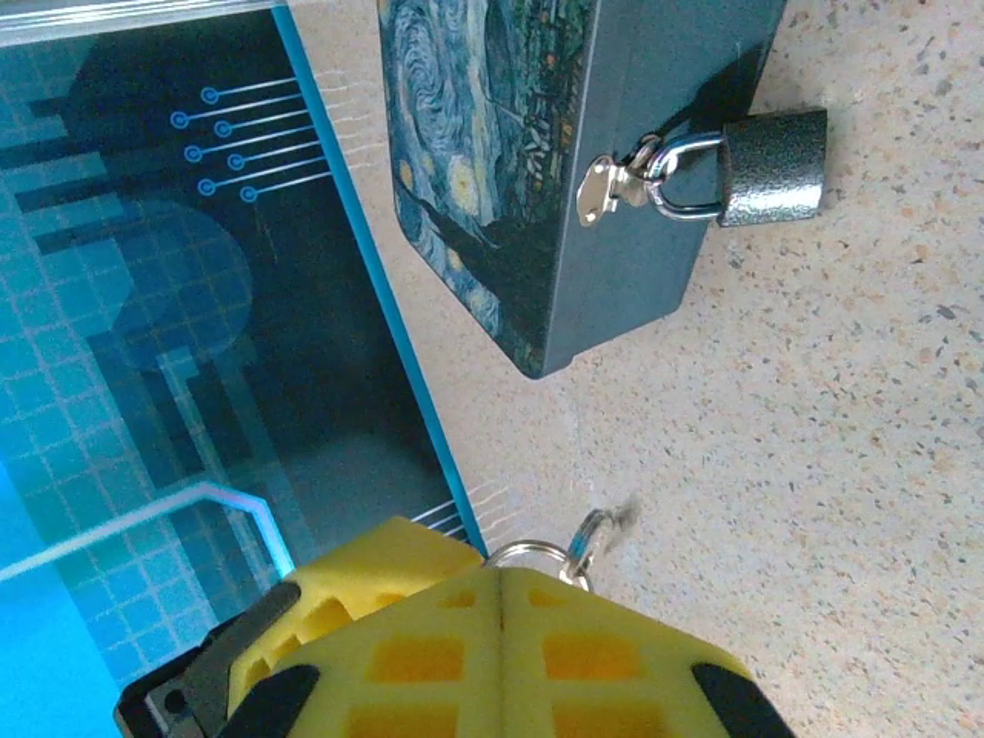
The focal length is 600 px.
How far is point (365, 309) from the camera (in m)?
0.734
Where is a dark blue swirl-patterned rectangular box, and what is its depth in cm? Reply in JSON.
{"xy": [511, 91], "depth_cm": 17.6}
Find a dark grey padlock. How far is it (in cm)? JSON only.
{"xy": [771, 154], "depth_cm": 17.2}
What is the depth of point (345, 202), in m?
0.710
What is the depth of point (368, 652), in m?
0.067
